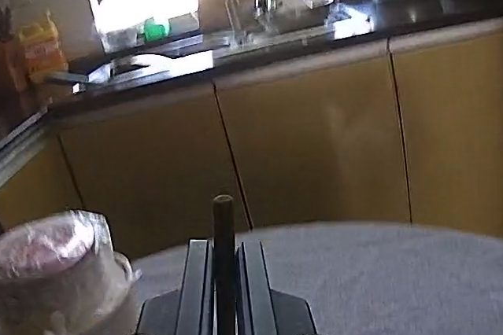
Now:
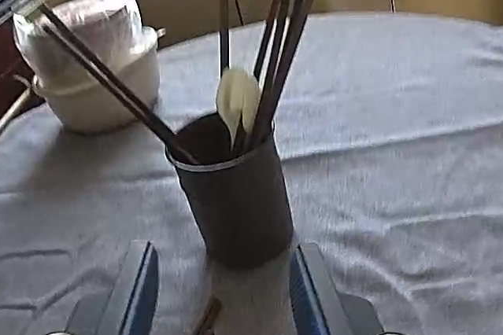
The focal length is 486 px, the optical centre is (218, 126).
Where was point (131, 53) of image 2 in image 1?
[100, 312]
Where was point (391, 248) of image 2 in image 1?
out of view
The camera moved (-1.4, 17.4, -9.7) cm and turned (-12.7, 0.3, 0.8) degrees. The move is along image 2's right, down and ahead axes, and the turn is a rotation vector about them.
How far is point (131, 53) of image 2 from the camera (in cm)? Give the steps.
In image 1: (100, 312)
Lens distortion: too large to triangulate
Depth ≈ 59.5 cm
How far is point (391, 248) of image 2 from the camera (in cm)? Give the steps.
In image 1: out of view, so can't triangulate
Depth ≈ 34.2 cm
